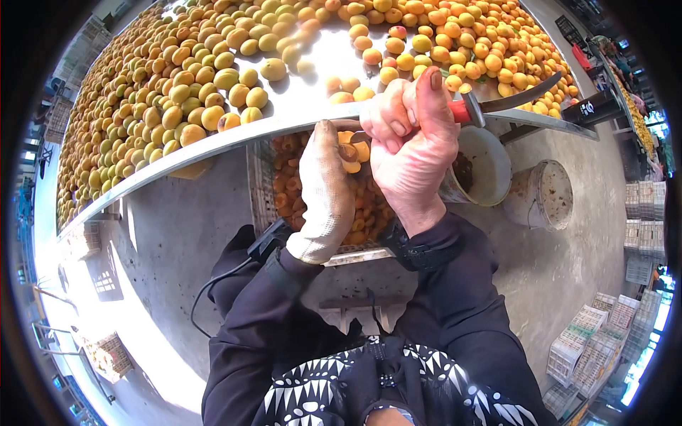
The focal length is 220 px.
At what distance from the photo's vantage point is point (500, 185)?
0.534 m

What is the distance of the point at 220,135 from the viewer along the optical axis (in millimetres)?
273

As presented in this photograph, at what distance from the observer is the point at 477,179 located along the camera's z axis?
648 millimetres

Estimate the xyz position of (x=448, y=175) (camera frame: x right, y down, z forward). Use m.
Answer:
(0.260, -0.135, 0.521)

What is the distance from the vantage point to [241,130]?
272mm

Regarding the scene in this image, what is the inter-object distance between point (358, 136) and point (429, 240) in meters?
0.127

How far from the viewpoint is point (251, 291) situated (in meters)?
0.245

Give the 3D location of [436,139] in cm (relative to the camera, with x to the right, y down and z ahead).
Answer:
(6.0, -6.0, 13.4)

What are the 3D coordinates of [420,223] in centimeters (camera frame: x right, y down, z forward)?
(6.7, -0.3, 19.9)

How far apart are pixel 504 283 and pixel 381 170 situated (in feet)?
3.032

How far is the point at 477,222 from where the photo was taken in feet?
2.529

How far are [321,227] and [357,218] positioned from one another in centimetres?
35.7

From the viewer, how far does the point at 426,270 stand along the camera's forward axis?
0.230 metres

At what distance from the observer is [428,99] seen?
118mm

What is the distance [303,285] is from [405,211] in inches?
5.52

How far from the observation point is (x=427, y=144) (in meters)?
0.141
